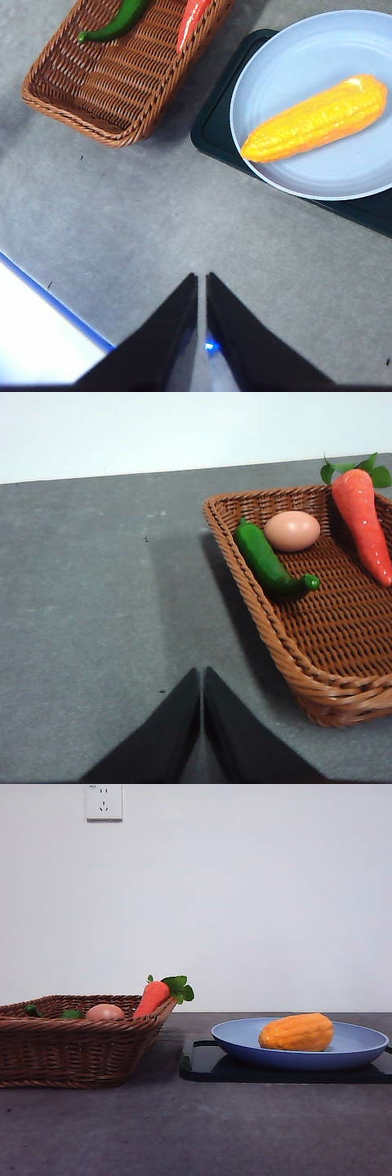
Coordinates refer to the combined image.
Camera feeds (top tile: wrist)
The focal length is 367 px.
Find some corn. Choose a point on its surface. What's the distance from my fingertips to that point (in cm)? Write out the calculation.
Where the fingertips would meet: pixel (202, 283), depth ≈ 12.3 cm
Corn: pixel (315, 120), depth ≈ 32.6 cm
Forward = object depth - fingertip depth = 32.6 - 12.3 = 20.3 cm
Right of the fingertips ≈ 10.1 cm
Down from the fingertips ≈ -9.5 cm
Total distance = √(forward² + right² + down²) = √(20.3² + 10.1² + (-9.5)²) = 24.6 cm
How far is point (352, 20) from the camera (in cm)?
37.2
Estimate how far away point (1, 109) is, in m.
0.546
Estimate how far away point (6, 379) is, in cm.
40.2
